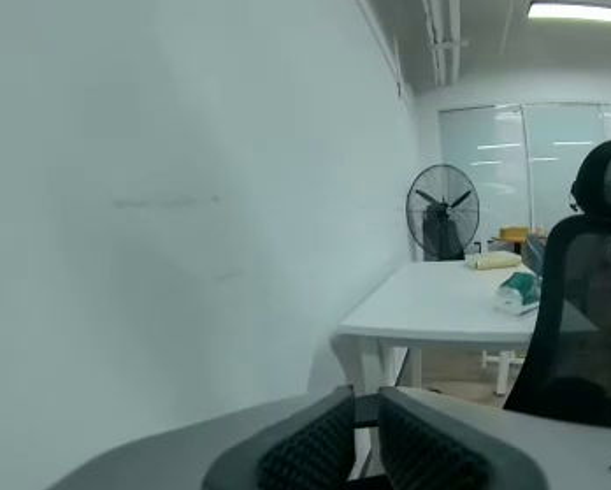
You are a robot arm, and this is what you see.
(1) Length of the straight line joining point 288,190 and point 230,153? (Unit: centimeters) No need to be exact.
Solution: roughly 18 cm
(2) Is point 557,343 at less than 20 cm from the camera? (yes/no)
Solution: no
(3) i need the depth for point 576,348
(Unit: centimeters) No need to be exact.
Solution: roughly 33 cm
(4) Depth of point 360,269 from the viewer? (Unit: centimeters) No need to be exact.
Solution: roughly 98 cm
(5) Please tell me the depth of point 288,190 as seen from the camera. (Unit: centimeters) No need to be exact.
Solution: roughly 60 cm
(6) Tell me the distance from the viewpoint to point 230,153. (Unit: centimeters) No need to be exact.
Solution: roughly 45 cm
